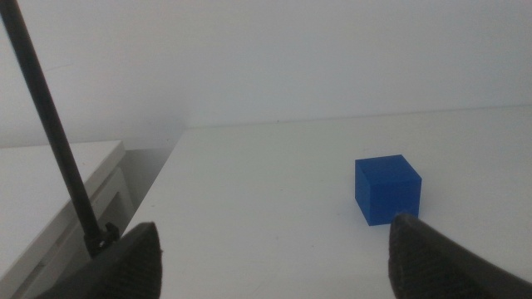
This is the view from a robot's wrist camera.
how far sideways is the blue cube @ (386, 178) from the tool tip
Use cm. 11.4 cm right
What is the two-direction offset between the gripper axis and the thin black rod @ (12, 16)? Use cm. 25.0 cm left, then 6.3 cm up
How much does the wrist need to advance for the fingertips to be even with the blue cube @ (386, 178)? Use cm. 23.3 cm
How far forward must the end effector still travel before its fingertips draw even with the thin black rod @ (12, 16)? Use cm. 28.6 cm
